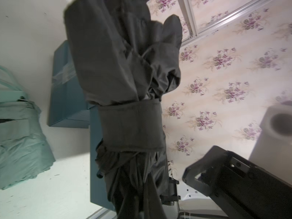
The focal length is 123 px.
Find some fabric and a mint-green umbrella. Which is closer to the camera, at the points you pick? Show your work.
Fabric: at (123, 75), depth ≈ 7.0 cm
Mint-green umbrella: at (16, 141), depth ≈ 21.2 cm
Depths: 7.0 < 21.2
Answer: fabric
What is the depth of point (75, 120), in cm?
28.8
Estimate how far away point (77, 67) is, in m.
0.07
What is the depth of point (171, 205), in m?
0.46
